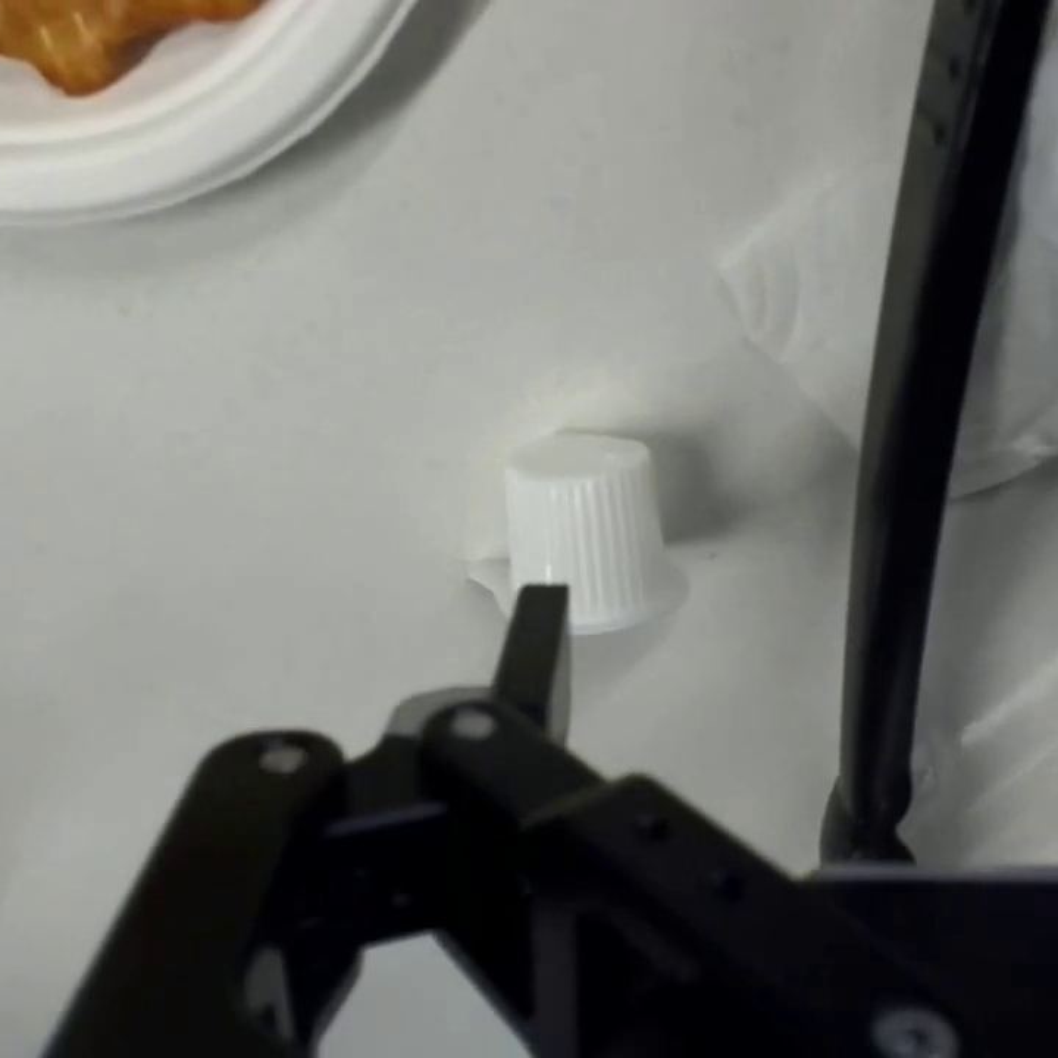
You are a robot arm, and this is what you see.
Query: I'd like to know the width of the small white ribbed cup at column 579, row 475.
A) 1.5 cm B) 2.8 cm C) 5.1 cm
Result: B
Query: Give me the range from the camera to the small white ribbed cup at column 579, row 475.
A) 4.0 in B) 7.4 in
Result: B
